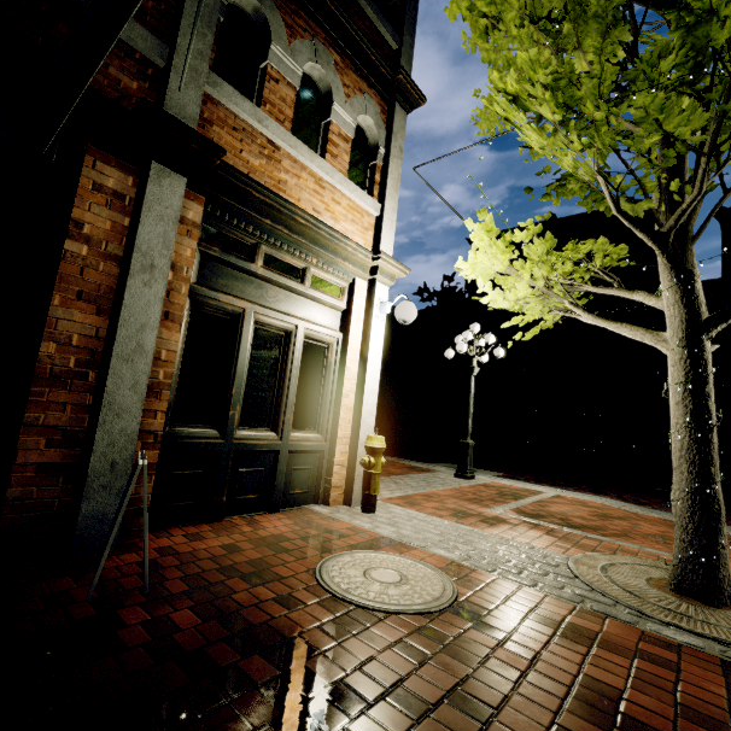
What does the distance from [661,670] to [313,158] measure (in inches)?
210

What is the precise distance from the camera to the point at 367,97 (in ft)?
17.8

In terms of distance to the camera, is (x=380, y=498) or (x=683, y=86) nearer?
(x=683, y=86)

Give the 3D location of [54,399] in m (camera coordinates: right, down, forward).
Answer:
(-2.32, 0.25, 2.87)

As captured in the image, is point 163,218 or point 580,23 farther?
point 580,23

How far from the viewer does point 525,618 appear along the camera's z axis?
8.73 ft

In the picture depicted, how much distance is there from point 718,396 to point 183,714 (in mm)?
24516

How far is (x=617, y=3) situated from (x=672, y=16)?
4.12ft

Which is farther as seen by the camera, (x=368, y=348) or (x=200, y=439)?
(x=368, y=348)

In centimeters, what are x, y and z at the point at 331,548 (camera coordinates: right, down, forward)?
(-31, 165, 354)

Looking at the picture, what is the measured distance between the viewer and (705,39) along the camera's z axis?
2.21 metres

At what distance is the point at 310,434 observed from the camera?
16.2ft

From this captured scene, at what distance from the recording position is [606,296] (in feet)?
60.0

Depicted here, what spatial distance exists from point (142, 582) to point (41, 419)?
4.58ft

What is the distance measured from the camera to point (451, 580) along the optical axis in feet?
9.79

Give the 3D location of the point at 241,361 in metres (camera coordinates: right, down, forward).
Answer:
(-1.32, -0.05, 4.10)

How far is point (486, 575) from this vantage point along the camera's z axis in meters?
3.30

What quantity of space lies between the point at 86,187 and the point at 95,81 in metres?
0.88

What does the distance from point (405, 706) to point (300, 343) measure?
362cm

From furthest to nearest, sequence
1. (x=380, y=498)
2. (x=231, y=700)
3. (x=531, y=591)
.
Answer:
(x=380, y=498)
(x=531, y=591)
(x=231, y=700)

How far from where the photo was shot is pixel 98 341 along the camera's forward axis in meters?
3.07

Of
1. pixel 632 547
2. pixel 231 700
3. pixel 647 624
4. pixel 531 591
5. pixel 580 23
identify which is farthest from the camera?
pixel 632 547

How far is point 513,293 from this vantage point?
4.65 metres
